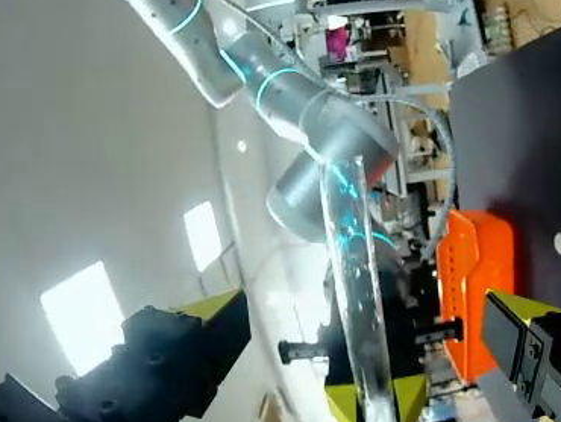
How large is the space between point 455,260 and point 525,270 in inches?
6.75

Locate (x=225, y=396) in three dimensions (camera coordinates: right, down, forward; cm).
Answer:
(-69.4, 193.5, 297.4)

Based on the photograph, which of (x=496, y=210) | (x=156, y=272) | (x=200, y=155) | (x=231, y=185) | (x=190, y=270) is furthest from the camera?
(x=231, y=185)

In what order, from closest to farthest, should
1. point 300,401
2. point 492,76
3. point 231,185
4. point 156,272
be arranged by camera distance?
point 492,76 → point 156,272 → point 231,185 → point 300,401

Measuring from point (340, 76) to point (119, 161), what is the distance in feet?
12.978

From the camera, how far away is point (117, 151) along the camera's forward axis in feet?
7.348

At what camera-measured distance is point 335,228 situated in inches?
5.67

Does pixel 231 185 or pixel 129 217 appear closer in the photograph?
pixel 129 217

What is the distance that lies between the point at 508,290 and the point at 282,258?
17.794 ft

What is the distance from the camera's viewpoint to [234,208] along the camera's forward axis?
4063 mm

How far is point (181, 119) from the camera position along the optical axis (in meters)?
3.230

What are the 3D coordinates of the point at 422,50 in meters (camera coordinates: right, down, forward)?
(1.567, -1.856, 3.123)

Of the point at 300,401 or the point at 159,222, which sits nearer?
the point at 159,222

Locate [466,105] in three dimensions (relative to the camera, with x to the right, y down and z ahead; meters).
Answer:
(0.335, -0.193, 0.497)

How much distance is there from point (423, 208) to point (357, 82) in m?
2.651

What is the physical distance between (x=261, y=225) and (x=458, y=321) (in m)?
4.848

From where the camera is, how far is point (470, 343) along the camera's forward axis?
1.325 ft

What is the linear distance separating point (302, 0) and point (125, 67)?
60.70 inches

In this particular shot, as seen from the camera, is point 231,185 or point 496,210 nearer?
point 496,210

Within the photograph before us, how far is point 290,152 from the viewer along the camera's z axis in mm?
5354

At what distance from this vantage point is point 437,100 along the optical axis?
9.501 ft

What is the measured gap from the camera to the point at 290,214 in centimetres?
39.8

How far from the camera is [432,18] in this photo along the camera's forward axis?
2514 mm
